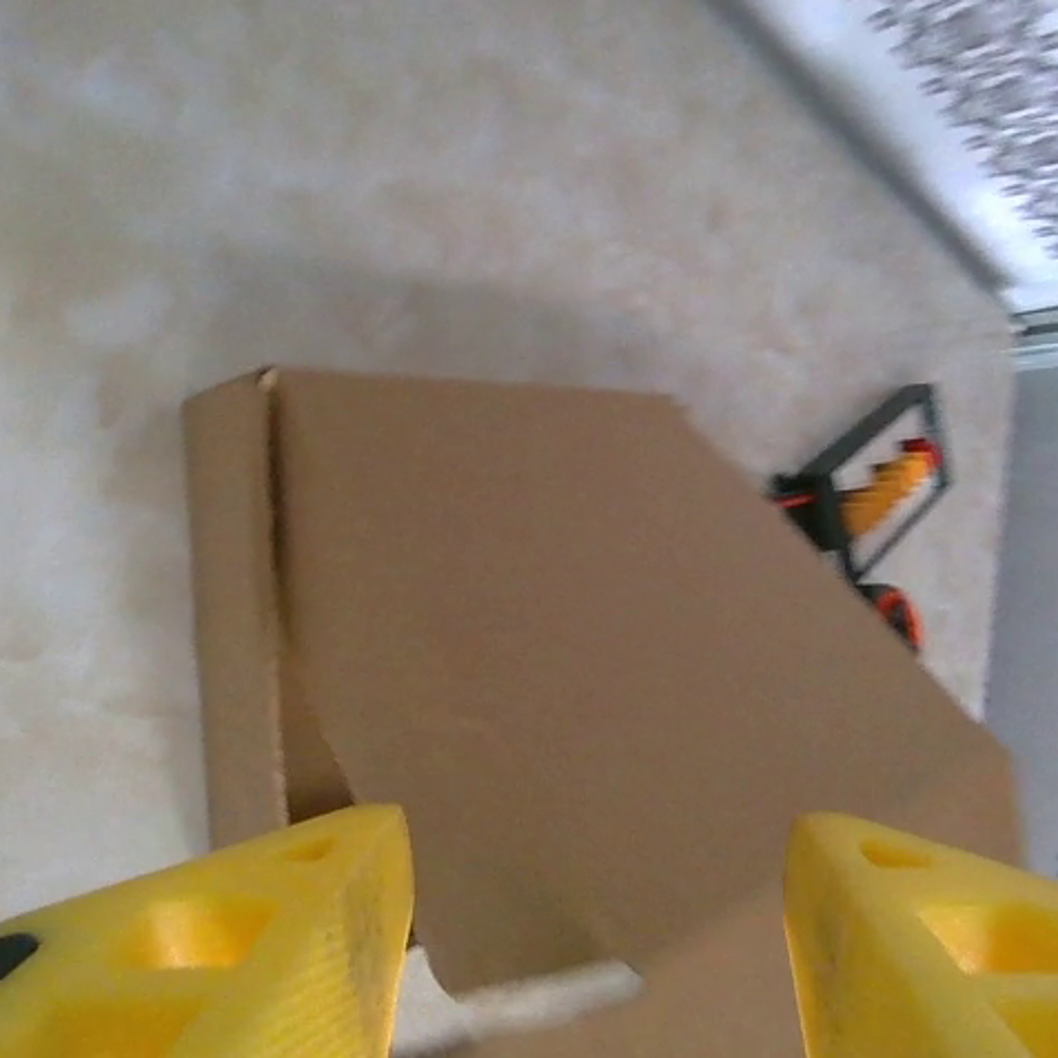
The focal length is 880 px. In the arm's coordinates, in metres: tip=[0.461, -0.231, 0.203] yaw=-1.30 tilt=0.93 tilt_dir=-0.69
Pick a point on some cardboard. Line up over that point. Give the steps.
Cardboard: pixel (509, 613)
Spot straight below the gripper: (62, 675)
Offset right in the image ≈ 0.052 m
Offset up in the image ≈ 0.020 m
Image right, in the arm's axes = (cos(yaw), sin(yaw)) = (cos(-1.30), sin(-1.30)) = (0.267, -0.964)
Image up, in the arm's axes = (-sin(yaw), cos(yaw)) = (0.964, 0.267)
Move = offset right × image right + offset up × image up = 0.052 × (0.267, -0.964) + 0.020 × (0.964, 0.267) = (0.033, -0.045) m
New position = tip + move = (0.461, -0.231) + (0.033, -0.045) = (0.494, -0.276) m
Length of the move = √(0.033² + (-0.045)²) = 0.056 m
Lined up to begin with (within 0.02 m)? 0.056 ≥ 0.02, so no
